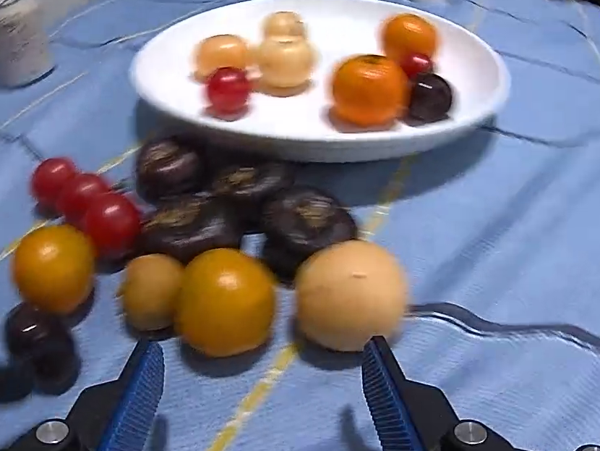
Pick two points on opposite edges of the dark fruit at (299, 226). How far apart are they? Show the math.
Real size ≈ 3.8 cm
Edges: (262, 251), (337, 202)
Apparent size = √((337 - 262)² + (251 - 202)²) = 90 px
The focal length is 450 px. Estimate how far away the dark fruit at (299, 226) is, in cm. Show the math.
Distance = focal length × real size / apparent size = 450 × 3.8 / 90 = 19.0 cm
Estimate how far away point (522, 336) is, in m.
0.154
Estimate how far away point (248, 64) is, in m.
0.304
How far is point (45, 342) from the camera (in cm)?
14.1
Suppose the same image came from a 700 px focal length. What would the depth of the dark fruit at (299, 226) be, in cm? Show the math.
Distance = focal length × real size / apparent size = 700 × 3.8 / 90 = 29.6 cm
